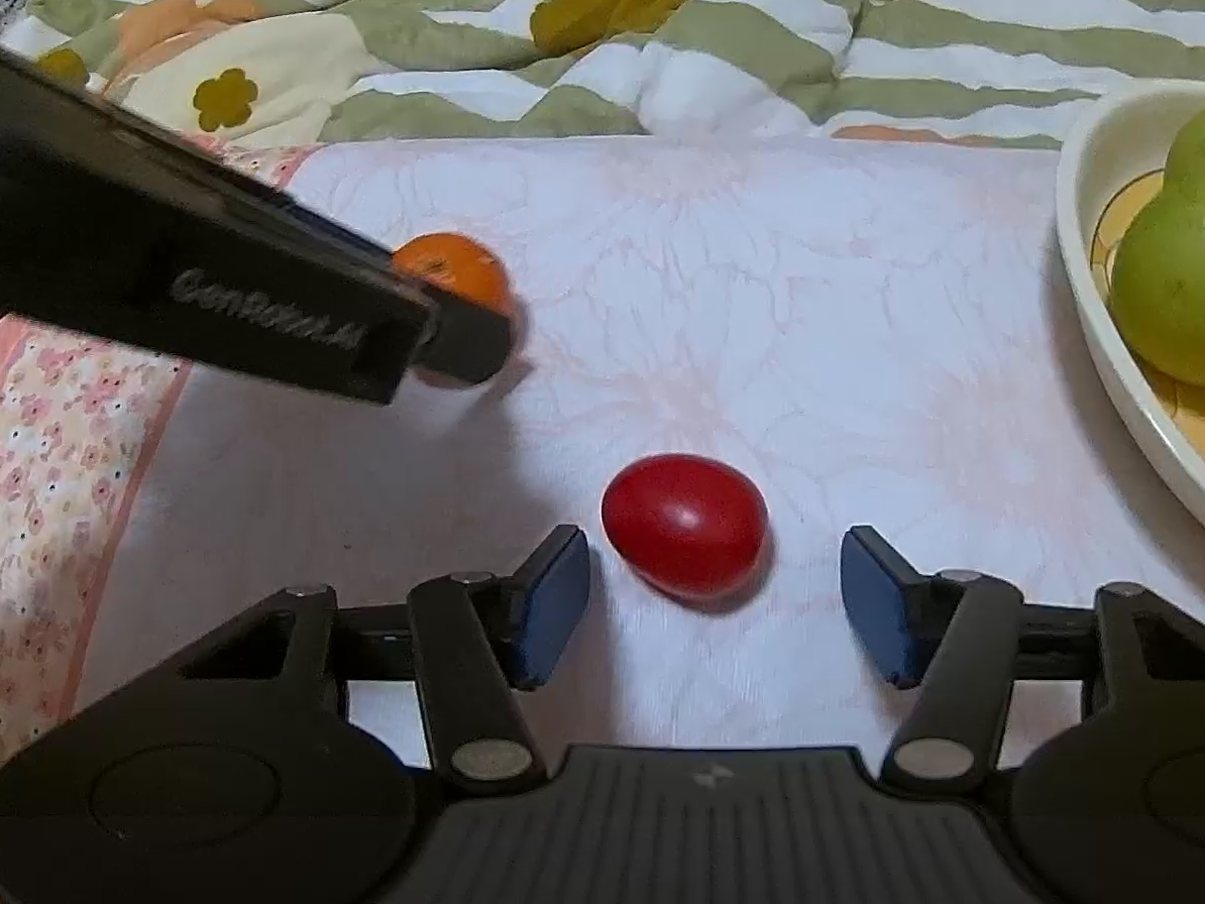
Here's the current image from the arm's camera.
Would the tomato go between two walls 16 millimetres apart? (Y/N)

N

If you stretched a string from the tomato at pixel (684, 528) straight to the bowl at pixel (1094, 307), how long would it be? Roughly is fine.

108 millimetres

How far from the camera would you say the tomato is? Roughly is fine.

149 millimetres

